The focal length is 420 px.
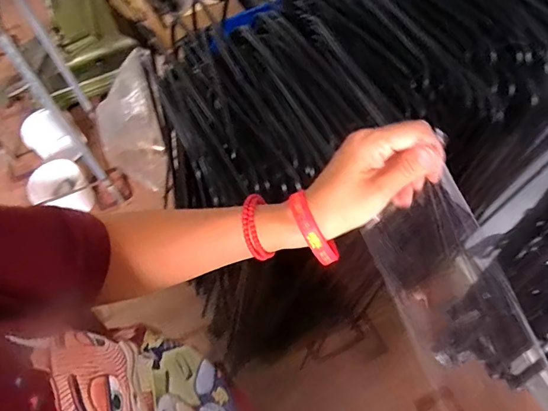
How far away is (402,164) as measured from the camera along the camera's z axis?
284mm

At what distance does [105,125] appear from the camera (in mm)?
1570

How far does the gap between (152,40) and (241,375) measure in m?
1.534

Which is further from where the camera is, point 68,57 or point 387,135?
point 68,57

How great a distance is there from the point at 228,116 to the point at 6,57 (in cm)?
172.6

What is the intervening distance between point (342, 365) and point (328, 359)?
0.045 metres

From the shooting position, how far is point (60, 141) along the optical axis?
5.256 feet

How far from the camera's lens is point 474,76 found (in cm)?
71.9

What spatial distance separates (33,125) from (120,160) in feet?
1.135

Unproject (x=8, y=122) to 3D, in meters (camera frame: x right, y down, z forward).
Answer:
(-1.144, -0.358, 1.806)

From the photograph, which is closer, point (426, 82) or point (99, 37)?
point (426, 82)

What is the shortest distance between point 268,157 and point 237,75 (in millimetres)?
173

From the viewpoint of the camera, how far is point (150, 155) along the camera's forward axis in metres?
1.594

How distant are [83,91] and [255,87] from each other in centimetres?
134.8

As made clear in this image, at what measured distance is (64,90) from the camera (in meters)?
1.764

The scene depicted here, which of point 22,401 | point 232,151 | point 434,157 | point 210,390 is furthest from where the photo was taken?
point 232,151

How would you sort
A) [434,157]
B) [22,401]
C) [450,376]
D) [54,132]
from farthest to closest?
[54,132]
[450,376]
[434,157]
[22,401]

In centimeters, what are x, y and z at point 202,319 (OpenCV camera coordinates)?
(-23.1, 36.6, 134.7)

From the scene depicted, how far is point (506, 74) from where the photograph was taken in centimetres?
70.2

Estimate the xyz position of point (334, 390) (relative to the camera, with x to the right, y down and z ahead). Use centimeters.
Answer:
(17.9, 54.5, 123.5)

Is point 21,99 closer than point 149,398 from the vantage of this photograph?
No

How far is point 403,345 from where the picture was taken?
1.215 metres

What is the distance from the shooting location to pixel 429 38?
74.7 cm
